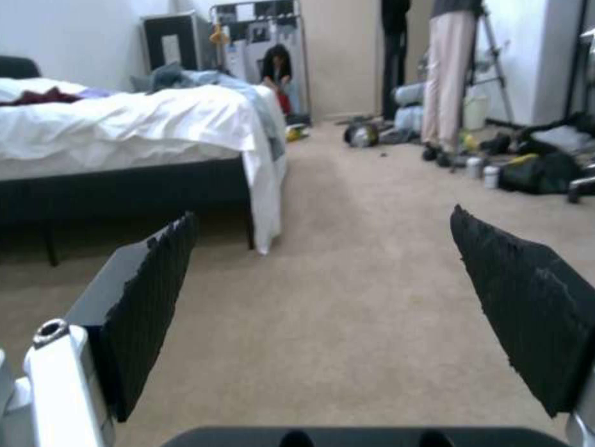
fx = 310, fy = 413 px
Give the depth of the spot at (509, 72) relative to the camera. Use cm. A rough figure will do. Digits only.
337
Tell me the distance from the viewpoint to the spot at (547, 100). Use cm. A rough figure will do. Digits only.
308
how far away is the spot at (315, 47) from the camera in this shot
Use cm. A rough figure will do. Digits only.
507
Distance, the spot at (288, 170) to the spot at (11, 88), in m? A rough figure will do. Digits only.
1.84
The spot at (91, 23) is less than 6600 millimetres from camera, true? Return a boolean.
true
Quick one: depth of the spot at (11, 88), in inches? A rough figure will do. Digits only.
74
